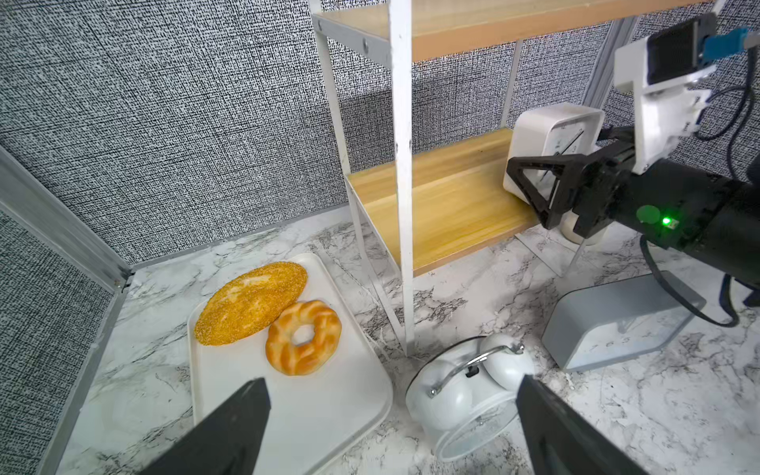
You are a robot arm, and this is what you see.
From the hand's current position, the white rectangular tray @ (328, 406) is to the left.
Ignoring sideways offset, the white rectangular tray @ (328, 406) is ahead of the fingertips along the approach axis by 0.141 metres.
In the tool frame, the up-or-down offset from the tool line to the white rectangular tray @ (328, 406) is 0.225 metres down.
